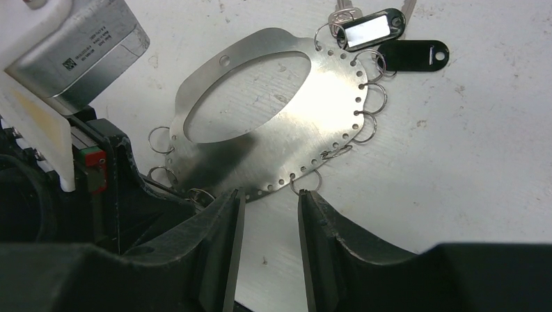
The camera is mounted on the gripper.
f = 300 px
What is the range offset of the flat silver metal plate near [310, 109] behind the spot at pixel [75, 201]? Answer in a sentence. My estimate is 107 millimetres.
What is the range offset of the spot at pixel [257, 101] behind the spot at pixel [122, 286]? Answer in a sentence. My estimate is 198 millimetres.
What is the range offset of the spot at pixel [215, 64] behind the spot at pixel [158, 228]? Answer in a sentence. My estimate is 57 millimetres.
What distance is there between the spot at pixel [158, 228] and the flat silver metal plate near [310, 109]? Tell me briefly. About 134 millimetres, straight-line.
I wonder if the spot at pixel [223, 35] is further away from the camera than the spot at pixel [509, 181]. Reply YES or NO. YES
